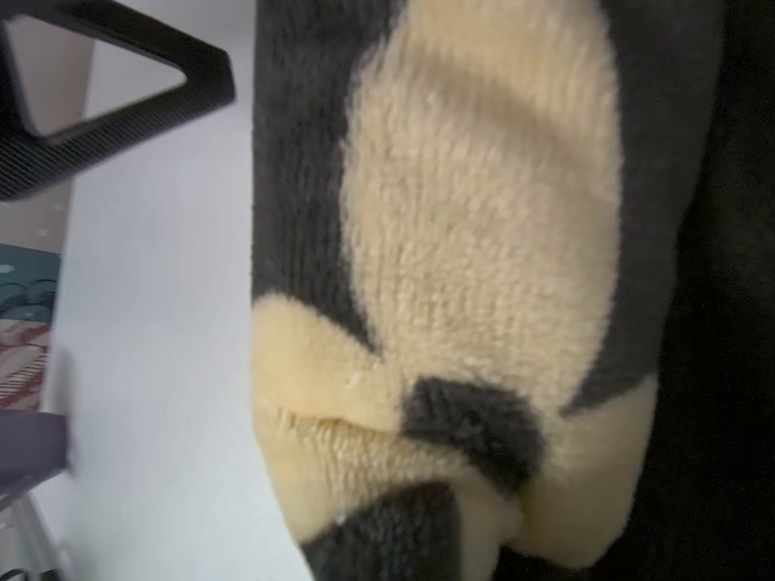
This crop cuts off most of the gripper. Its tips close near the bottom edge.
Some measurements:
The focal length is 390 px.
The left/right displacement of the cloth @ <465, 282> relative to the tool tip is 0.7 cm right.
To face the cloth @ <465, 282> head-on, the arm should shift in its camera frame up.
